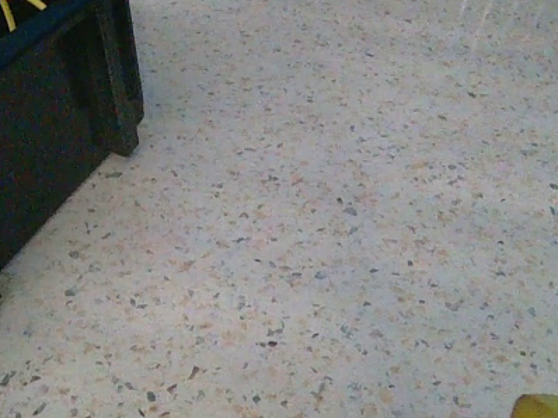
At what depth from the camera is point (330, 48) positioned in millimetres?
310

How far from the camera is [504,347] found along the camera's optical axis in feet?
0.63

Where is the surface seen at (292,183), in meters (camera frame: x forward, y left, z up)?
(0.237, -0.005, 0.011)

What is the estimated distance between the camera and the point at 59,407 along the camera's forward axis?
0.16 meters

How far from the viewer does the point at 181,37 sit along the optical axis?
31.0 cm

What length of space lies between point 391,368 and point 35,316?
12.2 centimetres

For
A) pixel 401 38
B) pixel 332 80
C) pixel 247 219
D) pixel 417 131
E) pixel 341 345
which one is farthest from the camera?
pixel 401 38

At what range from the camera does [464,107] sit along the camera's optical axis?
28.0 centimetres

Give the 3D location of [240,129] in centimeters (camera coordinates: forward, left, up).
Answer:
(25.9, 1.8, 3.7)

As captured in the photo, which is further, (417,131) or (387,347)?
(417,131)

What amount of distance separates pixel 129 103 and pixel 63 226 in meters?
0.06

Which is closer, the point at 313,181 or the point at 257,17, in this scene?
the point at 313,181

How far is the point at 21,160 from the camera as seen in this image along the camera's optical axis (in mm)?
180

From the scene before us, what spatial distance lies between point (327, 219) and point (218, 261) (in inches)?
1.91

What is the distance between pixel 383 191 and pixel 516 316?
0.232ft

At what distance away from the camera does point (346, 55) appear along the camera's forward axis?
12.06 inches

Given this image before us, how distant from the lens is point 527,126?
273 millimetres

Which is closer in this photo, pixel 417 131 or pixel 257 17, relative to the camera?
pixel 417 131

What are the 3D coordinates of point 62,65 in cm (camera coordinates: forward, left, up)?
(18.2, 7.4, 4.9)

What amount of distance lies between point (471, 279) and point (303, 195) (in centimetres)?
7.2

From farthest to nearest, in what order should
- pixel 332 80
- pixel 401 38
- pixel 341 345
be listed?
pixel 401 38 → pixel 332 80 → pixel 341 345

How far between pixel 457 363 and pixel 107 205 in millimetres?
144

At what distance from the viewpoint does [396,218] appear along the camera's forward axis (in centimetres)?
22.8
